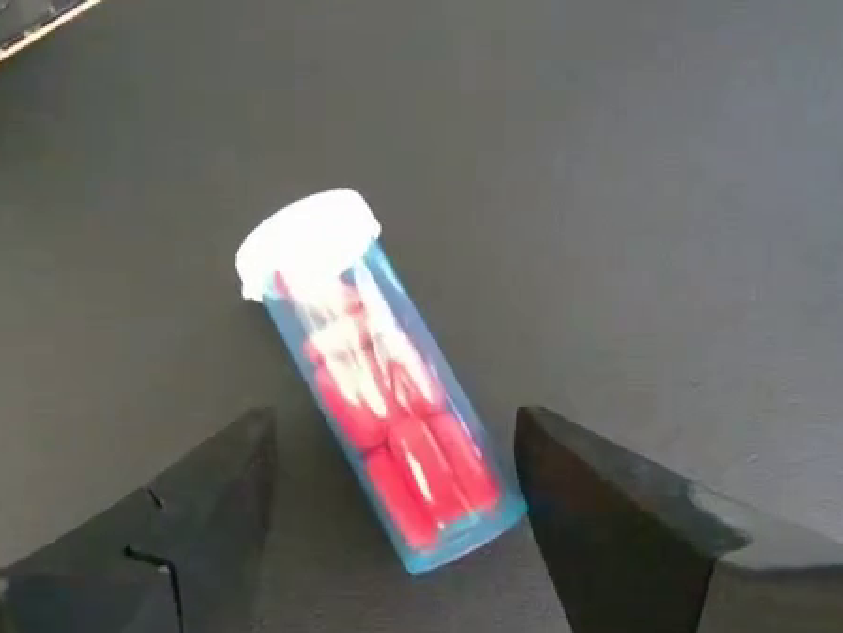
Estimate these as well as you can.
**Question:** From end to end, how long is the small medicine bottle @ [384, 405], in cm?
**Answer:** 6.6 cm

**Question:** I need the width of the small medicine bottle @ [384, 405]. (Unit: cm)
**Answer:** 2.2 cm

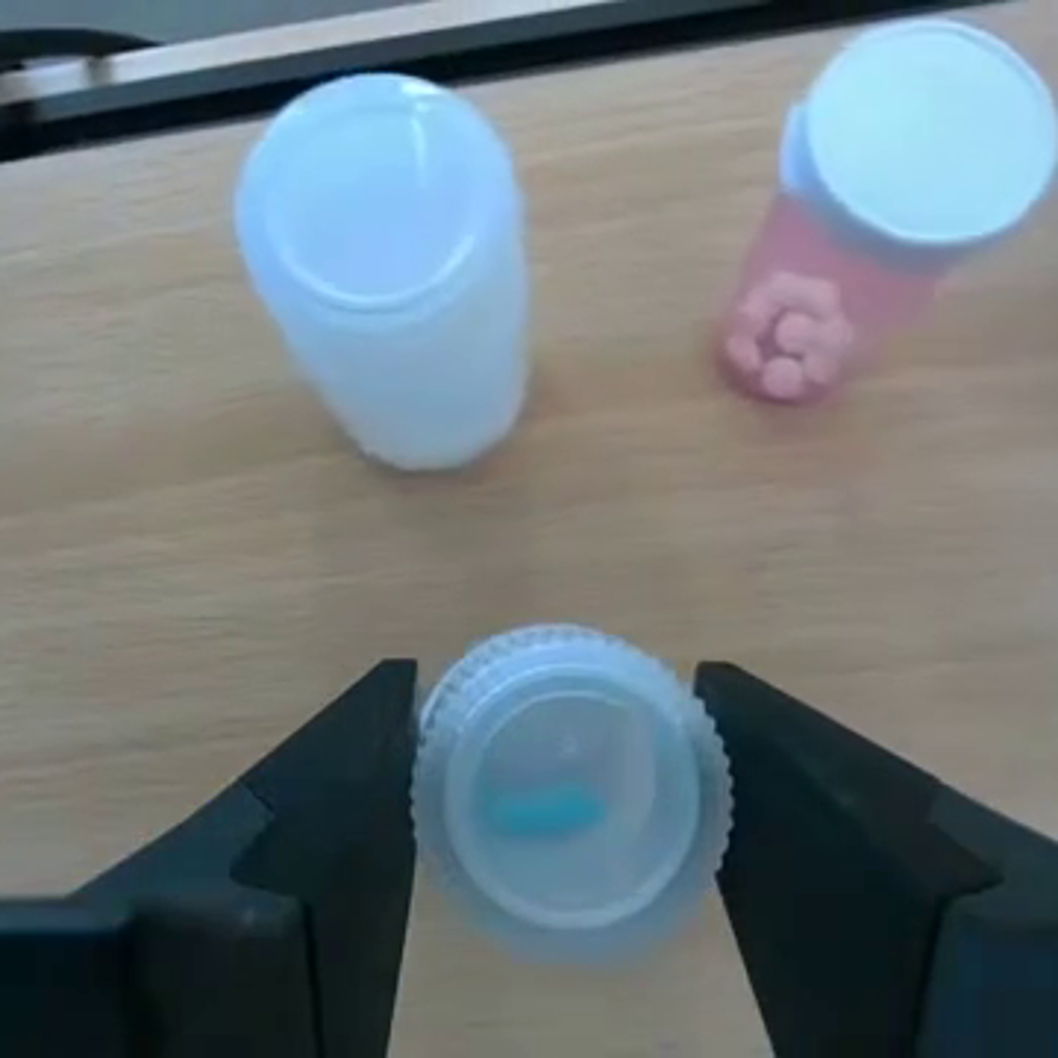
**Question:** I need the width of the white bottle @ [380, 265]. (Unit: cm)
**Answer:** 3.2 cm

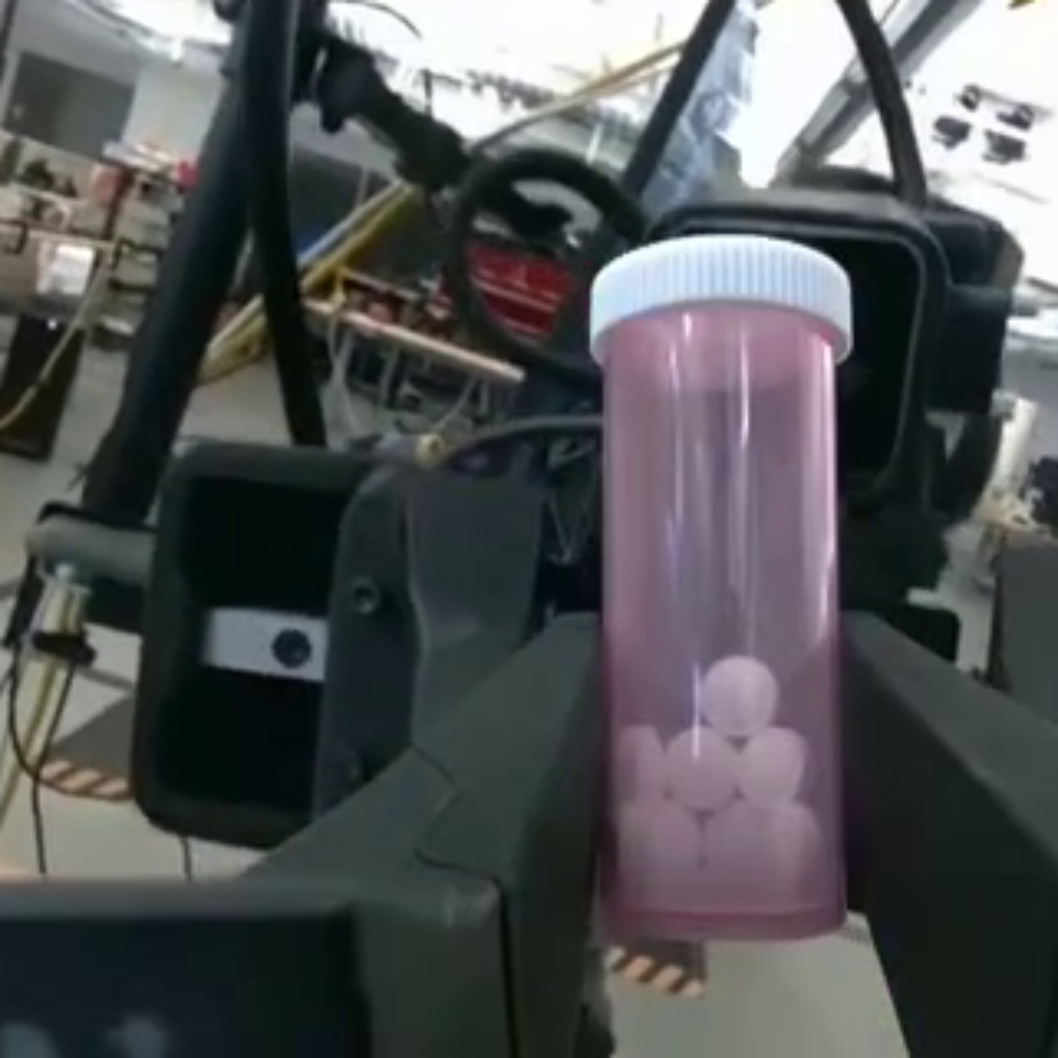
**Question:** I need the width of the pink bottle @ [716, 614]. (Unit: cm)
**Answer:** 2.1 cm

